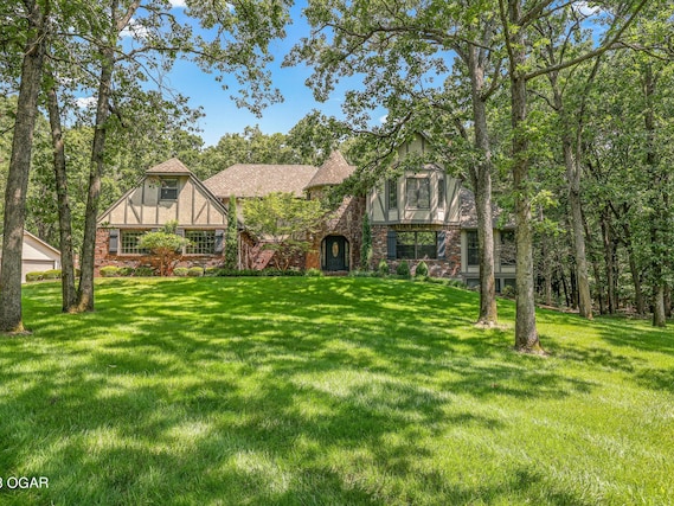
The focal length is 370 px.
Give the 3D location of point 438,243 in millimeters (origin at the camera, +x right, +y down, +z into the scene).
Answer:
(6174, -571, 22158)

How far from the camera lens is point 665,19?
1115cm

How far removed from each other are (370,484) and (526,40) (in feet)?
51.1

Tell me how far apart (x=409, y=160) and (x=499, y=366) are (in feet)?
21.3

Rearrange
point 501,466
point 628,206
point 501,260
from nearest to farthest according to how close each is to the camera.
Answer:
point 501,466, point 628,206, point 501,260

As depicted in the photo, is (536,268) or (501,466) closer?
(501,466)

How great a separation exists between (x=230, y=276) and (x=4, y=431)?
53.4 ft

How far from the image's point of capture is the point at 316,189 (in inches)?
927

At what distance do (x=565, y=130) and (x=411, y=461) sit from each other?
14717 mm

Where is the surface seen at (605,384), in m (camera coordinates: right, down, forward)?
(3.83, 1.87, 5.19)

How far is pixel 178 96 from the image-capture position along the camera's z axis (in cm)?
1062

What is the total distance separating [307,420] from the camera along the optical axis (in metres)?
3.47

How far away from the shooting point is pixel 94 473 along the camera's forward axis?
249 cm

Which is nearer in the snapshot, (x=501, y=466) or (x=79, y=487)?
(x=79, y=487)

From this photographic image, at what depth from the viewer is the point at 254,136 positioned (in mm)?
43582

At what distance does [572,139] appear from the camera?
15.5 m

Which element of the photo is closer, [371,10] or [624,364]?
[624,364]

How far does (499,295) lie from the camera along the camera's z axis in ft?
71.9

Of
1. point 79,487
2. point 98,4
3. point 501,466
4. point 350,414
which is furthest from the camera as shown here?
point 98,4

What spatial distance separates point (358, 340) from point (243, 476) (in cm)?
482

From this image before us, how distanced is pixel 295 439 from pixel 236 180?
25.1m

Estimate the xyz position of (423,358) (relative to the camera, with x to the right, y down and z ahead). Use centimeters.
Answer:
(146, 178, 616)

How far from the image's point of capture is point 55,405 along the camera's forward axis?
351cm
